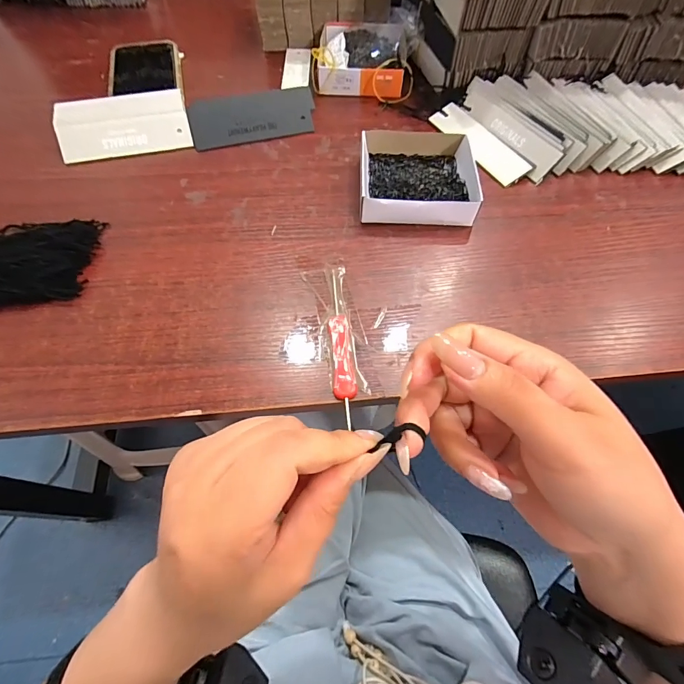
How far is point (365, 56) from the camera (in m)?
0.432
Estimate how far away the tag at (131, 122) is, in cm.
38.7
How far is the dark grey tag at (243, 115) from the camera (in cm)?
40.5
